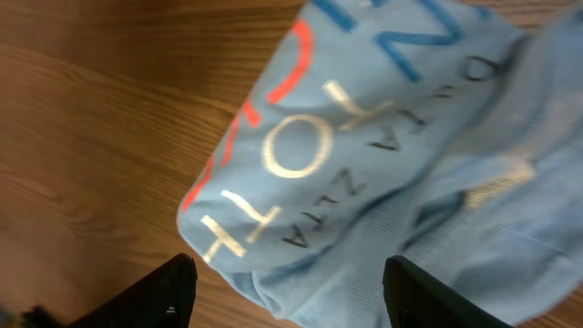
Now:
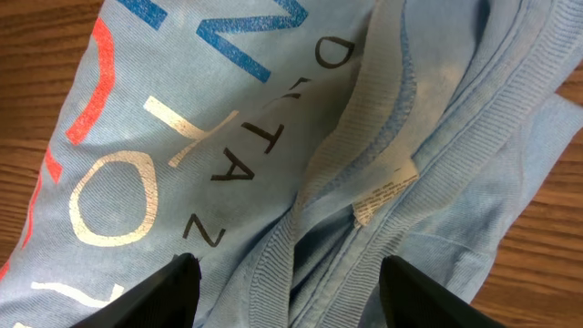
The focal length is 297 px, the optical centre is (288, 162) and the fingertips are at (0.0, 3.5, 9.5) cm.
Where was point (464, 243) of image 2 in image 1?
[561, 248]
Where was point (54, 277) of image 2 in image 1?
[238, 190]
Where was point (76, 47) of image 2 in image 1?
[263, 37]
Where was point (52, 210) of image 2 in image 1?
[249, 144]
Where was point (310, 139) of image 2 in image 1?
[451, 130]
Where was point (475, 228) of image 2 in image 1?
[576, 238]
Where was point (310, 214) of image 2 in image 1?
[429, 191]
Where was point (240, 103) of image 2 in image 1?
[393, 96]
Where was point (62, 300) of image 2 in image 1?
[235, 207]
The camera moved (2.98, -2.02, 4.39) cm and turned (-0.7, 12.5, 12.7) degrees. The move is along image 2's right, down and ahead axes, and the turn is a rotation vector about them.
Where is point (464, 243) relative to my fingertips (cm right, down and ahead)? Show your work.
Match in image 1: (561, 248)
Lens distortion: small
Without the rotation = (561, 248) rotated by (0.7, -12.5, -12.7) degrees = (469, 185)
Shift in y = 185 - 243 = -58 px
Pixels from centre = 185 - 162 = 23 px
Depth = (focal length · move down - pixels from centre · move ahead) / shift = (297 · (-2.02) - 23 · 4.39) / (-58) = (-599.94 - 100.97) / (-58) = -700.91 / (-58) = 12.1 cm
Right of the camera = (x - centre x) · depth / focal length = (464 - 288) · 12.1 / 297 = 7.2 cm
Down from the camera = (y - centre y) · depth / focal length = (243 - 162) · 12.1 / 297 = 3.3 cm
Offset = (right, down, depth) - fingertips = (7.2, 3.3, 12.1) - (0.0, 3.5, 9.5) = (7.2, -0.2, 2.6) cm
Between the fingers? no
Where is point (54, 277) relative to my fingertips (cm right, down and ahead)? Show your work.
Match in image 1: (238, 190)
Lens distortion: small
Without the rotation = (238, 190) rotated by (0.7, -12.5, -12.7) degrees = (176, 206)
Shift in x = 176 - 54 = 122 px
Pixels from centre = 176 - 288 = -112 px
Depth = (focal length · move right - pixels from centre · move ahead) / shift = (297 · 2.98 - (-112) · 4.39) / 122 = (885.06 - (-491.68)) / 122 = 1376.74 / 122 = 11.3 cm
Right of the camera ≈ -9.1 cm
Down from the camera ≈ 4.4 cm
Offset = (right, down, depth) - fingertips = (-9.1, 4.4, 11.3) - (0.0, 3.5, 9.5) = (-9.1, 0.9, 1.8) cm
Between the fingers? no
